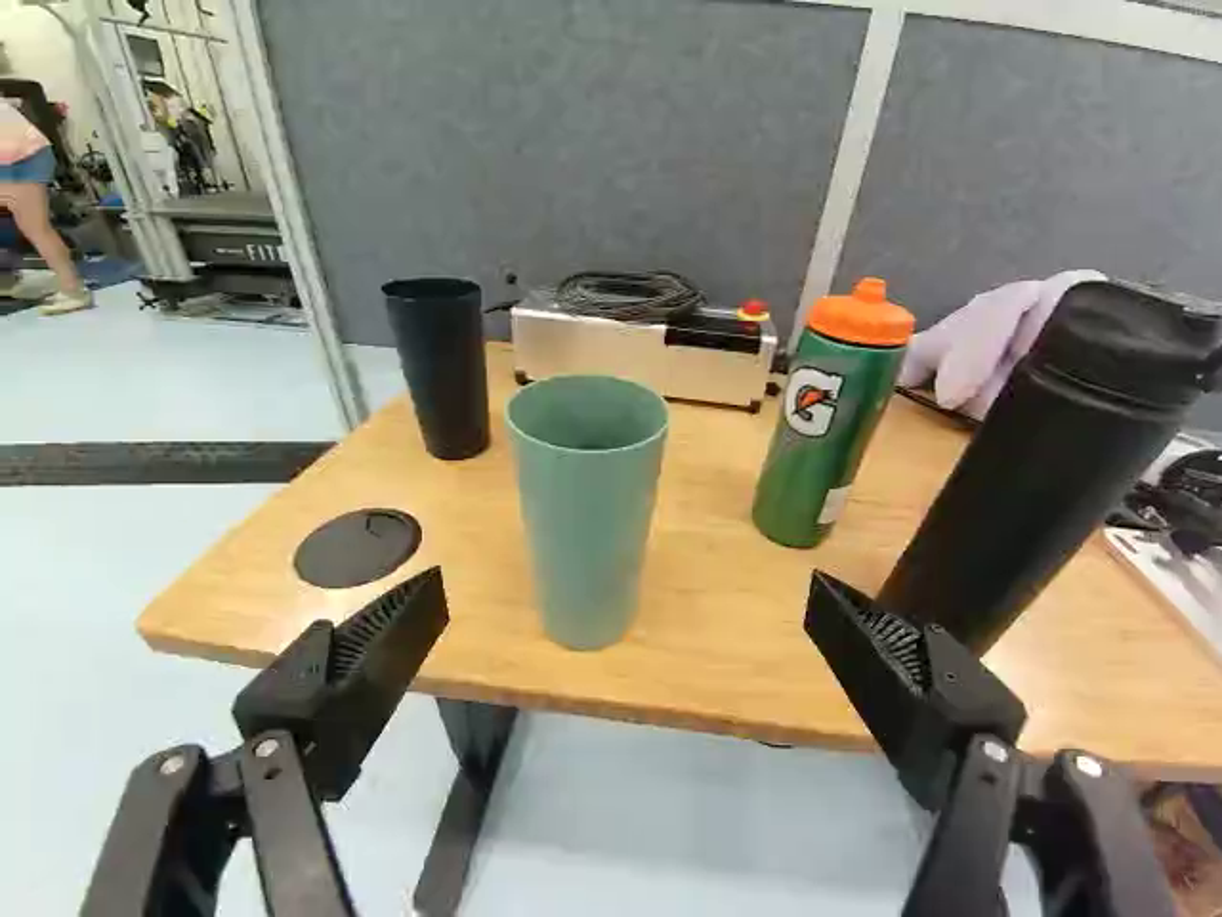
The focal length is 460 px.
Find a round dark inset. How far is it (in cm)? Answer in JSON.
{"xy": [354, 549], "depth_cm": 36.9}
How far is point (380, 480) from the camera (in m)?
0.449
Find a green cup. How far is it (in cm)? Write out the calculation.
Pixel: (587, 434)
Opposite edges: (587, 377), (587, 648)
Size in pixels = 648 - 377 = 271 px
Physical size ~ 17.6 cm
Depth = focal length * physical size / size in pixels = 460 * 17.6 / 271 = 29.9 cm
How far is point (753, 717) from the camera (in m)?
0.279
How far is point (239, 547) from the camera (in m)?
0.365
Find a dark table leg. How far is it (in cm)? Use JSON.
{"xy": [478, 726], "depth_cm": 74.7}
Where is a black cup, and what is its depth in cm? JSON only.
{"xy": [434, 314], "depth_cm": 39.2}
